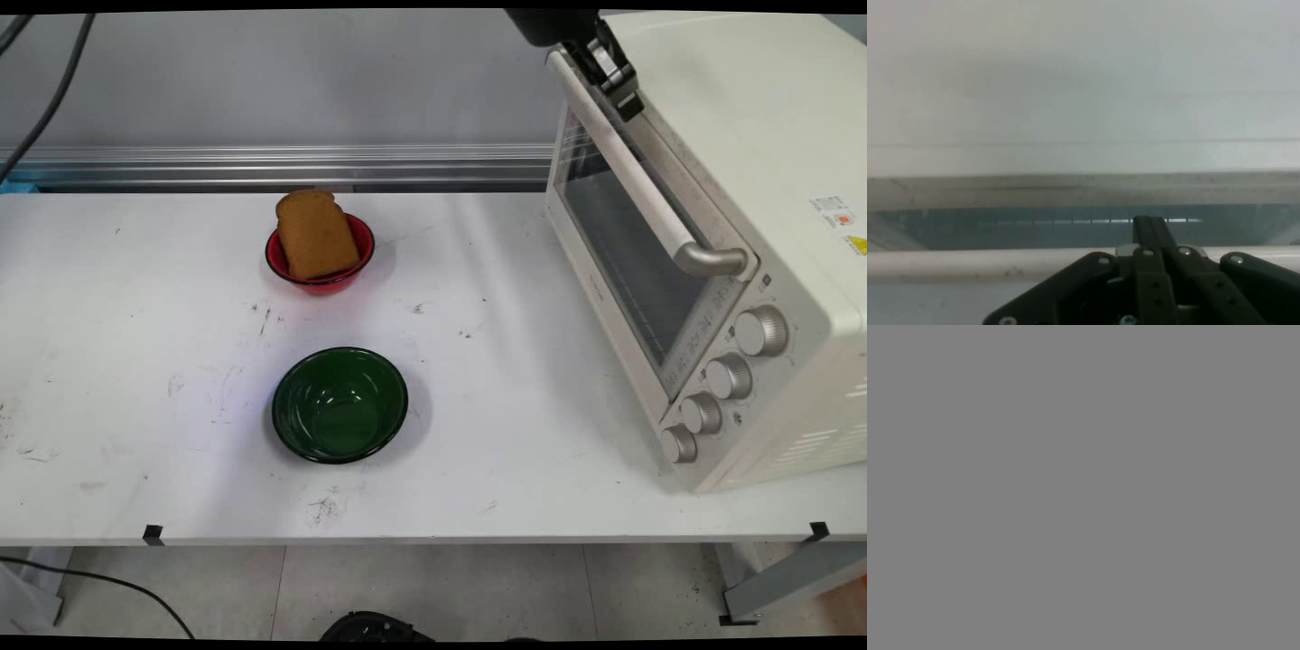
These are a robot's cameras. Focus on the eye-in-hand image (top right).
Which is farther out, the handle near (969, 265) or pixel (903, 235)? Pixel (903, 235).
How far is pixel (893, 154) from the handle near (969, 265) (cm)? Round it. ~8 centimeters.
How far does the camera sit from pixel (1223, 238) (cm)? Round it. ~49 centimeters.
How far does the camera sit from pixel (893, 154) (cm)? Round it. ~25 centimeters.
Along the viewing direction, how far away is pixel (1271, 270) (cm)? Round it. ~13 centimeters.
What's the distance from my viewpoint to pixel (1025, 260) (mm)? ~235 millimeters.
